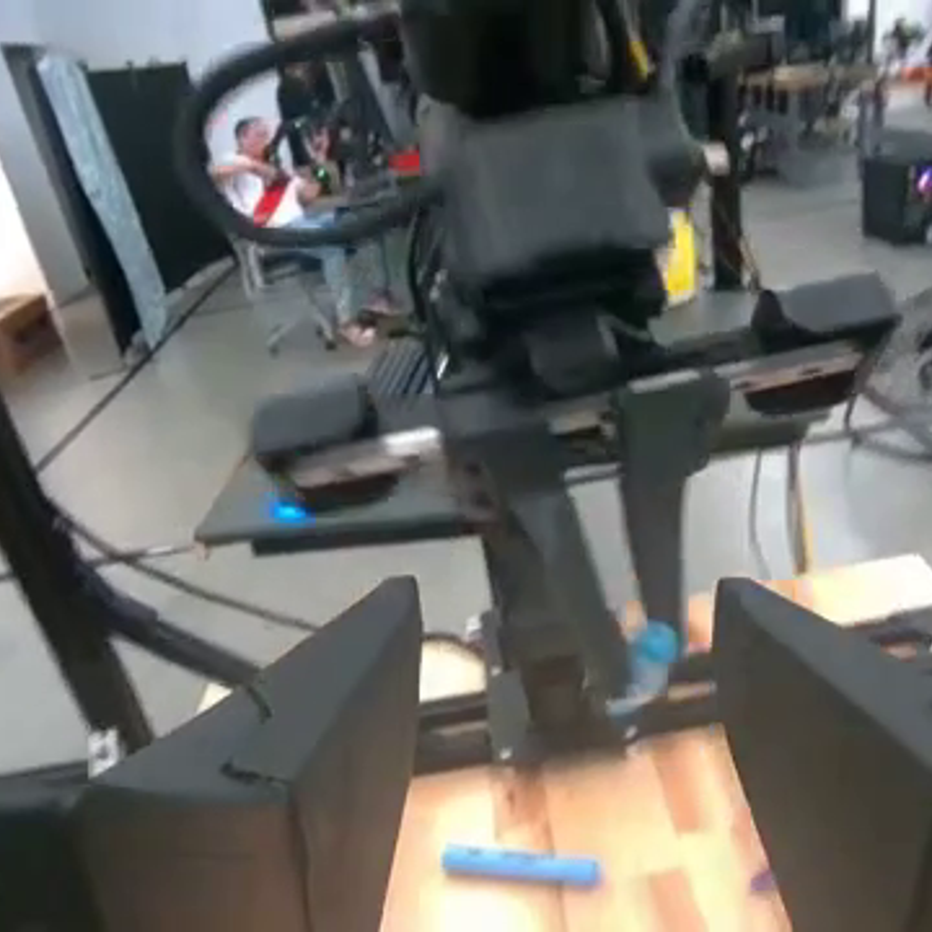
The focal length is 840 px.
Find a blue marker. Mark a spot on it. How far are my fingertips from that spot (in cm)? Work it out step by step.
Where the fingertips would meet: pixel (575, 614), depth: about 10.9 cm
Blue marker: pixel (482, 863), depth: about 62.8 cm
Forward = object depth - fingertip depth = 62.8 - 10.9 = 51.9 cm
Right of the fingertips: about -1.9 cm
Down from the fingertips: about 27.6 cm
Distance = sqrt(forward^2 + right^2 + down^2) = sqrt(51.9^2 + (-1.9)^2 + 27.6^2) = 58.8 cm
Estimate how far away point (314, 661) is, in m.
0.08
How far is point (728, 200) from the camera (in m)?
1.29
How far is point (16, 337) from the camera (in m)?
5.40
